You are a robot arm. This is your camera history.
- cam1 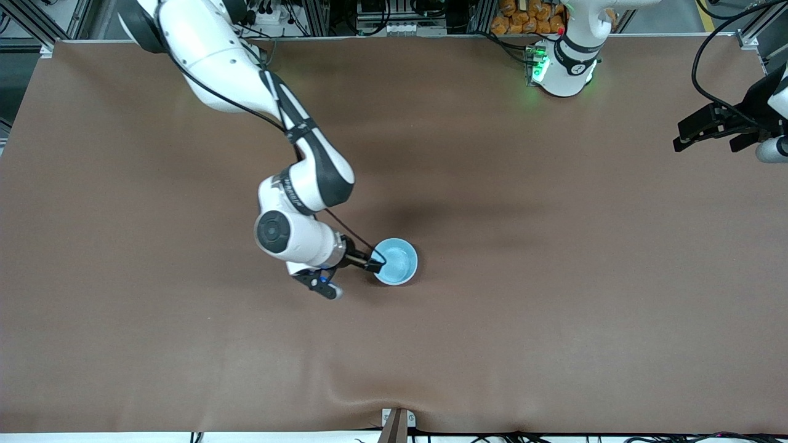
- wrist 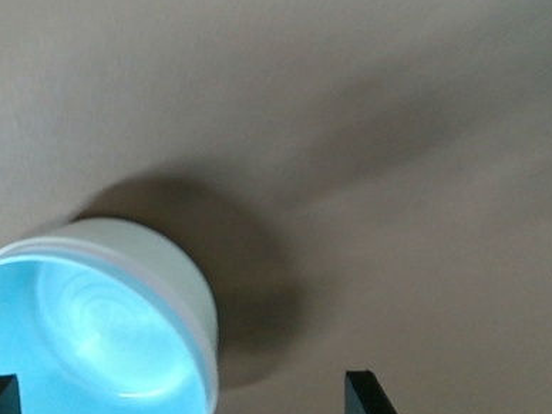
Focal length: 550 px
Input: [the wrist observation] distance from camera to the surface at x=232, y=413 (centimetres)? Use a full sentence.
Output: Along the camera's viewing axis, the surface at x=232, y=413 is 28.7 centimetres out.
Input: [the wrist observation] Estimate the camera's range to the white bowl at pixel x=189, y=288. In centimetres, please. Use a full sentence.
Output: The scene depth at the white bowl at pixel x=189, y=288 is 23.0 centimetres.
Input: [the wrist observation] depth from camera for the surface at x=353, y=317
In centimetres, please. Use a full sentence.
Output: From where the picture was taken, the surface at x=353, y=317 is about 25.6 centimetres away.
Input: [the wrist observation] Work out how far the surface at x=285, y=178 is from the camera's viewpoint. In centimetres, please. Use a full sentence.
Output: The picture puts the surface at x=285, y=178 at a depth of 23.4 centimetres.
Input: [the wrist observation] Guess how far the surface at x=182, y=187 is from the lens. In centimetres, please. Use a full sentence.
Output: The distance between the camera and the surface at x=182, y=187 comes out to 24.1 centimetres.
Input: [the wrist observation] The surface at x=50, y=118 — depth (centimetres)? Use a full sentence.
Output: Looking through the camera, the surface at x=50, y=118 is about 23.6 centimetres away.
